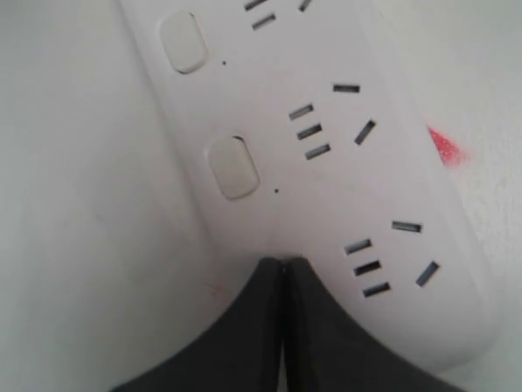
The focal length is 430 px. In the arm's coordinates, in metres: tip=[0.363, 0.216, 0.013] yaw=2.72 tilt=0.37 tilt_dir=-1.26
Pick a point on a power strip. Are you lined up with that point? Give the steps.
Power strip: at (350, 184)
Spot straight below the gripper: (300, 286)
Gap right in the image ≈ 0.016 m
Gap up in the image ≈ 0.035 m
Image right, in the arm's axes = (cos(yaw), sin(yaw)) = (cos(2.72), sin(2.72)) = (-0.912, 0.409)
Image up, in the arm's axes = (-sin(yaw), cos(yaw)) = (-0.409, -0.912)
Move = gap right · image right + gap up · image up = 0.016 · (-0.912, 0.409) + 0.035 · (-0.409, -0.912) = (-0.029, -0.025) m
Target = tip + move = (0.363, 0.216) + (-0.029, -0.025) = (0.334, 0.191) m
Length of the move = √((-0.029)² + (-0.025)²) = 0.038 m
Lined up (within 0.02 m)? 0.038 ≥ 0.02, so no
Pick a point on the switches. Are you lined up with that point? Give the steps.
Switches: at (233, 167)
Spot straight below the gripper: (300, 286)
Gap right in the image ≈ -0.021 m
Gap up in the image ≈ 0.039 m
Image right, in the arm's axes = (cos(yaw), sin(yaw)) = (cos(2.72), sin(2.72)) = (-0.912, 0.409)
Image up, in the arm's axes = (-sin(yaw), cos(yaw)) = (-0.409, -0.912)
Move = gap right · image right + gap up · image up = -0.021 · (-0.912, 0.409) + 0.039 · (-0.409, -0.912) = (0.003, -0.044) m
Target = tip + move = (0.363, 0.216) + (0.003, -0.044) = (0.366, 0.172) m
Length of the move = √(0.003² + (-0.044)²) = 0.044 m
Lined up (within 0.02 m)? 0.044 ≥ 0.02, so no
